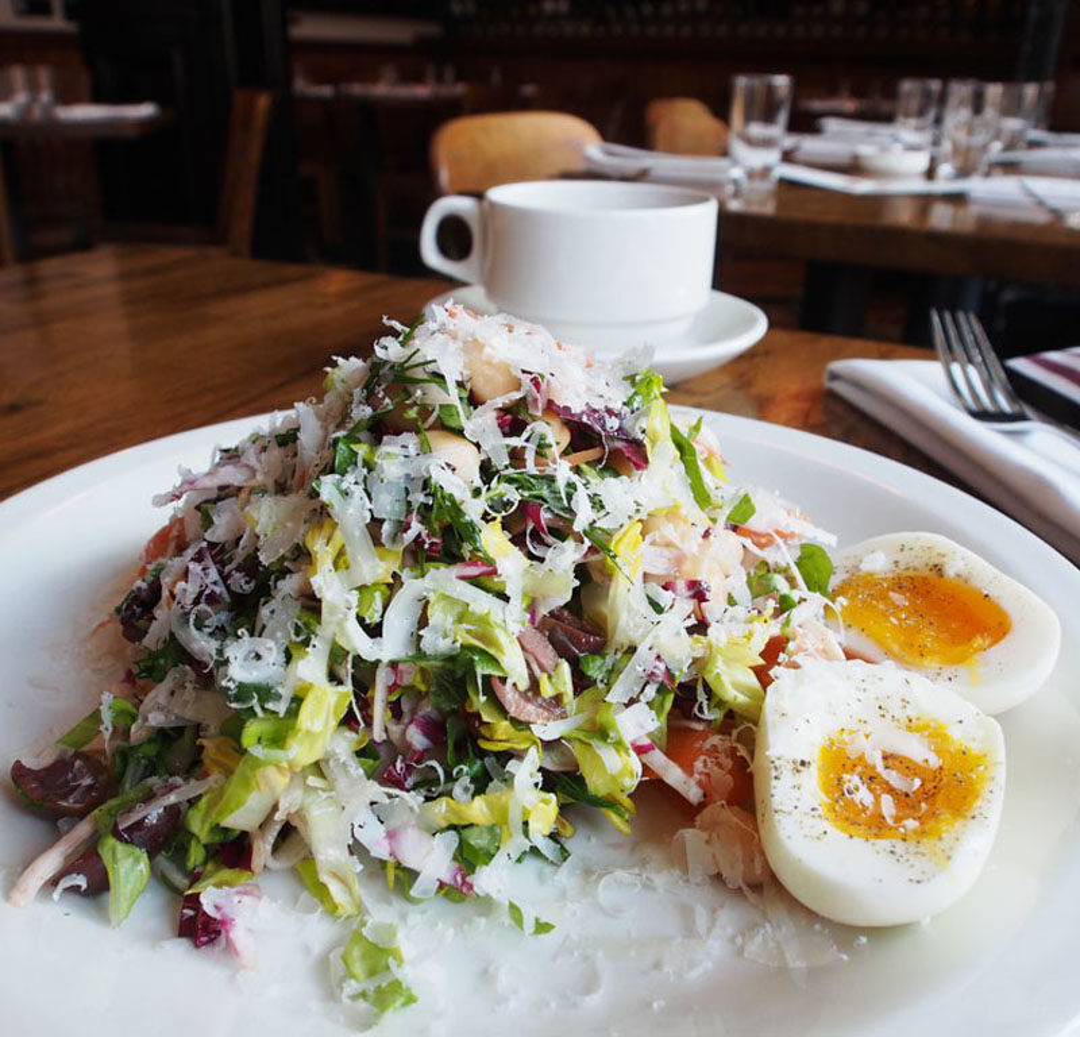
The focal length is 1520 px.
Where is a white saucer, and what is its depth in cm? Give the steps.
Location: (679, 353)
Edge pixels: (428, 304), (758, 339)
Apparent size = sqrt((758 - 428)^2 + (339 - 304)^2) = 332 px
Real size ≈ 13.9 cm
Distance = focal length * real size / apparent size = 1520 * 13.9 / 332 = 63.6 cm
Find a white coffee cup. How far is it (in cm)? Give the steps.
Location: (587, 255)
Edge pixels: (420, 236), (712, 272)
Apparent size = sqrt((712 - 420)^2 + (272 - 236)^2) = 294 px
Real size ≈ 11.8 cm
Distance = focal length * real size / apparent size = 1520 * 11.8 / 294 = 61.0 cm
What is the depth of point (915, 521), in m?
0.508
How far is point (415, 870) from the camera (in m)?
0.416
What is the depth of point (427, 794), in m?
0.429
